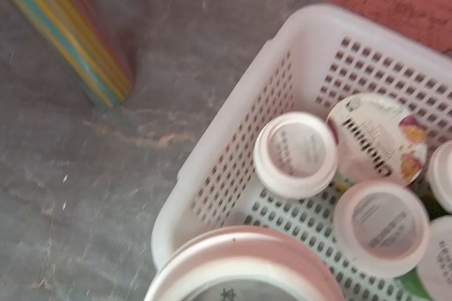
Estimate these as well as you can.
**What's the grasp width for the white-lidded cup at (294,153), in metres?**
0.070m

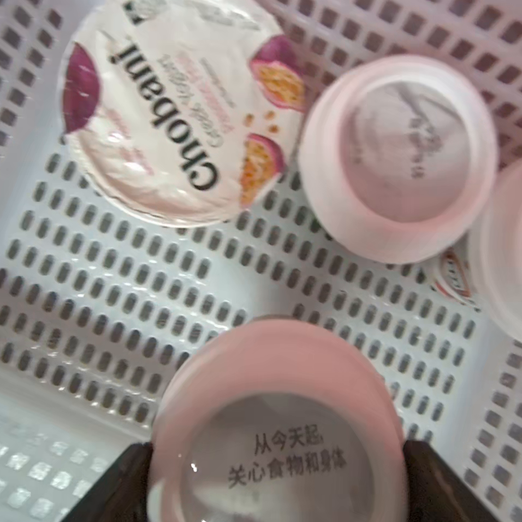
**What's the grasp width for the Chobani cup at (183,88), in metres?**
0.095m

